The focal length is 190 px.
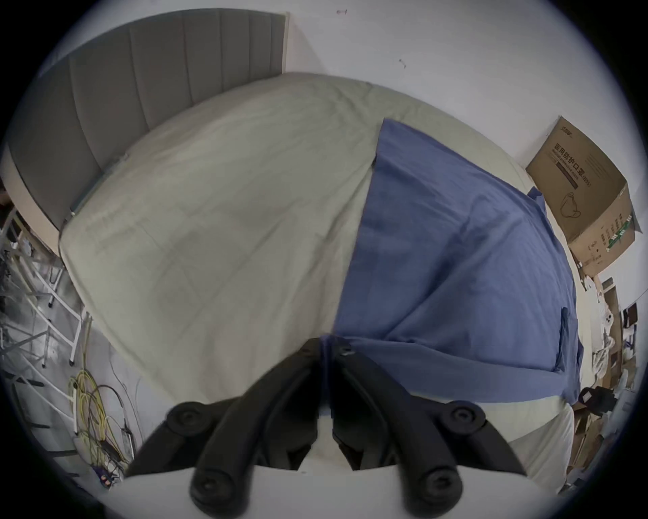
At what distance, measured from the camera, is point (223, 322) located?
0.373ft

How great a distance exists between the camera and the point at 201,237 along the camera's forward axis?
0.476ft

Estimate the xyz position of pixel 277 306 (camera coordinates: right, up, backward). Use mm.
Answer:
(-31, -31, -125)

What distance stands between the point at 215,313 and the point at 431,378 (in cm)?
16.7

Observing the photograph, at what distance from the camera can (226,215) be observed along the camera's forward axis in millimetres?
160

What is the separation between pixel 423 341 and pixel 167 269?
215mm

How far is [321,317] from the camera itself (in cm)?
12.9

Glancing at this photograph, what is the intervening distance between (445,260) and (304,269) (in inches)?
5.56

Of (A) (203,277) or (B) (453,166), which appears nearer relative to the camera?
(A) (203,277)

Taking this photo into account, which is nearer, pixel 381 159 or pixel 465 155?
pixel 381 159

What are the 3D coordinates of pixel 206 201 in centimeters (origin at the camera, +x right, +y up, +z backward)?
(-12.1, 6.1, -16.8)

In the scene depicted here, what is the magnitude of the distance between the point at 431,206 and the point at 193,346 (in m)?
0.270

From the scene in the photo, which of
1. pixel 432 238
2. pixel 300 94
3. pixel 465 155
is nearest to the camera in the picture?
pixel 432 238

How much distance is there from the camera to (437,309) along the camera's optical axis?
14.4 centimetres

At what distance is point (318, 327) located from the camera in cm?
12.5

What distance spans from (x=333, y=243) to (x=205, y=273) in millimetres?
106

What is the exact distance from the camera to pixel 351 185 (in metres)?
0.201

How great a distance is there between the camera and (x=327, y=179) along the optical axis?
200mm

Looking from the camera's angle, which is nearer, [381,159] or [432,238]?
[432,238]

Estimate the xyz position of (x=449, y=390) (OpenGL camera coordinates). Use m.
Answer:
(0.102, -0.106, -0.111)

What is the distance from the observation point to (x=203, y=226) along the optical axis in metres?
0.151

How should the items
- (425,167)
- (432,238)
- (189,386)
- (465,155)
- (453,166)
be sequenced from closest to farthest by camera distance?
(189,386) → (432,238) → (425,167) → (453,166) → (465,155)

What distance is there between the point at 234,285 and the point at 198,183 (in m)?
0.143
